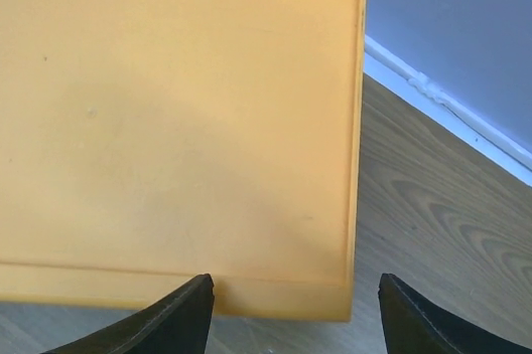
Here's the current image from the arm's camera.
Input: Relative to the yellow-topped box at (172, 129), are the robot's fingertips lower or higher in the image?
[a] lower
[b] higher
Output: a
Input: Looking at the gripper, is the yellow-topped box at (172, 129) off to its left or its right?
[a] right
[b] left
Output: b
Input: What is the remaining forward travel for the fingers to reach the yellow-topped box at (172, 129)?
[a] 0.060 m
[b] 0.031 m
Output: a
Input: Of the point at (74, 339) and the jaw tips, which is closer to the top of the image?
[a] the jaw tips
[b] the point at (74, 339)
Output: a
